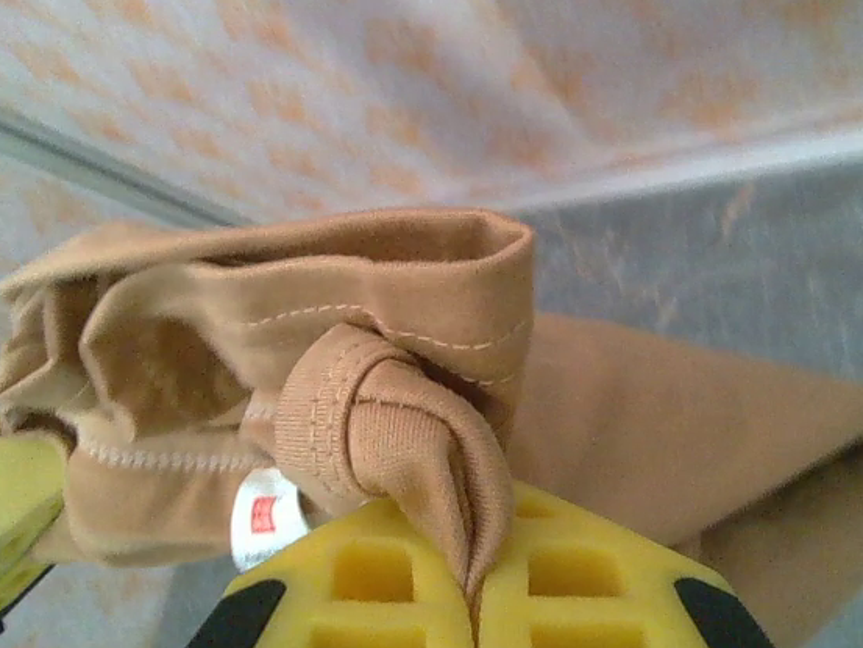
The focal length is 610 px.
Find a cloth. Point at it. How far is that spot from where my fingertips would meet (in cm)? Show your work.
Where the fingertips would meet: pixel (478, 511), depth: about 9.3 cm
Cloth: pixel (367, 353), depth: about 8.3 cm
Ahead = object depth - fingertip depth = 8.3 - 9.3 = -1.0 cm
Right of the fingertips: about -1.5 cm
Down from the fingertips: about -2.6 cm
Distance = sqrt(ahead^2 + right^2 + down^2) = sqrt((-1.0)^2 + (-1.5)^2 + (-2.6)^2) = 3.2 cm
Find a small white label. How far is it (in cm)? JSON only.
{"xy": [267, 517], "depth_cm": 13.9}
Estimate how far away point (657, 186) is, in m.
0.41
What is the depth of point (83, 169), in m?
0.62
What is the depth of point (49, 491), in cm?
17.4
